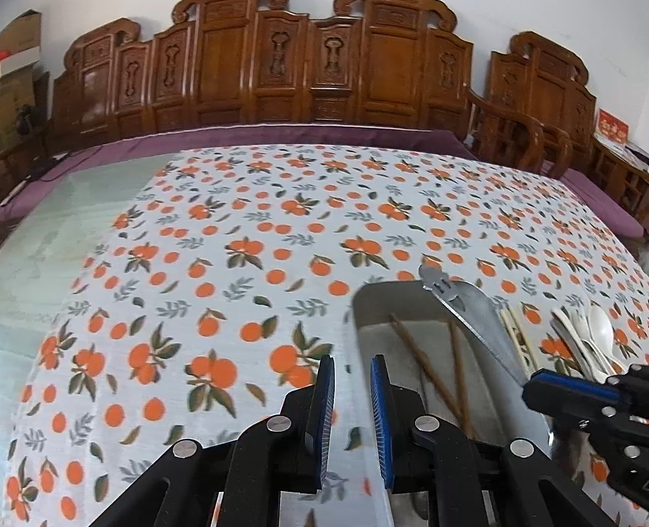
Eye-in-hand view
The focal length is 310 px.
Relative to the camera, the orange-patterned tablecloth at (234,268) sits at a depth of 0.335 m.
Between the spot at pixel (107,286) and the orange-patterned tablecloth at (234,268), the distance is 0.168 m.
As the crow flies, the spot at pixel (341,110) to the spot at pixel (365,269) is 1.043 m.
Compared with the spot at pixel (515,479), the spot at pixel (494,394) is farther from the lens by 0.171 m.
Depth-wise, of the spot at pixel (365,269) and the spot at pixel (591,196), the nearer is the spot at pixel (365,269).
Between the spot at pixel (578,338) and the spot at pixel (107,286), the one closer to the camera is the spot at pixel (578,338).
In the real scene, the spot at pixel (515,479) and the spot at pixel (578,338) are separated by 0.328 m, point to point.
